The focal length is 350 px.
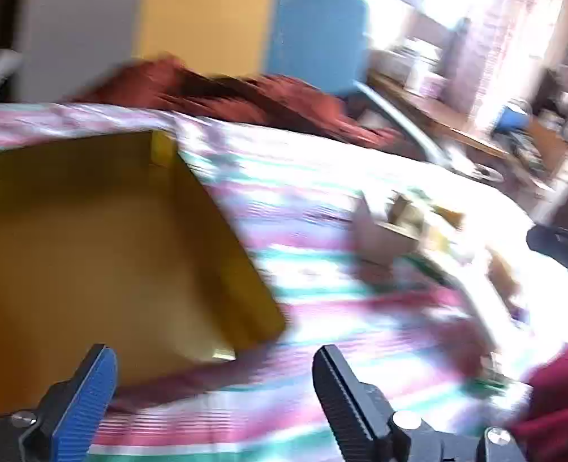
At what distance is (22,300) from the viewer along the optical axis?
0.698ft

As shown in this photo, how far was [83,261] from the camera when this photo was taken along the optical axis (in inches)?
10.32

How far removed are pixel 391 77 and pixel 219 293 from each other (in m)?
1.496

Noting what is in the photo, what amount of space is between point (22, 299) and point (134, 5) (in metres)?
0.924

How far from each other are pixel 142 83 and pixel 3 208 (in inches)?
15.72

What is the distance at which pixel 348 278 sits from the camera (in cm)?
36.2

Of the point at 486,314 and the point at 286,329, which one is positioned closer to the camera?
the point at 286,329

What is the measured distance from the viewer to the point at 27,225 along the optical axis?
0.870ft

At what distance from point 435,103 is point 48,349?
1707 millimetres

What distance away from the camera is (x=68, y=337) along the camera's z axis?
0.210 m

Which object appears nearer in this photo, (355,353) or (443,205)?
(355,353)

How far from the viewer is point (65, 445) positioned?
0.056 metres

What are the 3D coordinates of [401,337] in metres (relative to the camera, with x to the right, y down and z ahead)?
(0.122, 0.103, 0.325)

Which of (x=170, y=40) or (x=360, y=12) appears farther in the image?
(x=360, y=12)

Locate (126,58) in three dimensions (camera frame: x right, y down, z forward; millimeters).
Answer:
(-430, -517, 850)

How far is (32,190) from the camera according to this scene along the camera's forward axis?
0.299 metres

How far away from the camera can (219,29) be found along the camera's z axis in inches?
35.58

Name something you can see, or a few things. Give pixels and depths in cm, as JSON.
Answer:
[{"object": "gold tray", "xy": [63, 256], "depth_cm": 25.8}]
